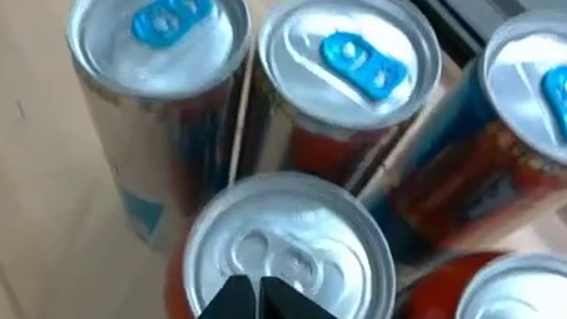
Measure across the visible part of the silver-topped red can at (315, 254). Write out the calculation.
Physical span ≈ 5.3 cm
Opposite edges: (187, 236), (394, 266)
Apparent span = √((394 - 187)² + (266 - 236)²) = 209 px
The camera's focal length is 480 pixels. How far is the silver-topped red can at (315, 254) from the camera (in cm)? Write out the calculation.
Depth = focal length × physical span / apparent span = 480 × 5.3 / 209 = 12.2 cm
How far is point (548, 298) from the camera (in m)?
0.125
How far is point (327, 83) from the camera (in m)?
0.133
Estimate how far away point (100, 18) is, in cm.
13.7
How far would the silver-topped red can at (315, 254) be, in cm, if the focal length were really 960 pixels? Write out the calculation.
Depth = focal length × physical span / apparent span = 960 × 5.3 / 209 = 24.3 cm
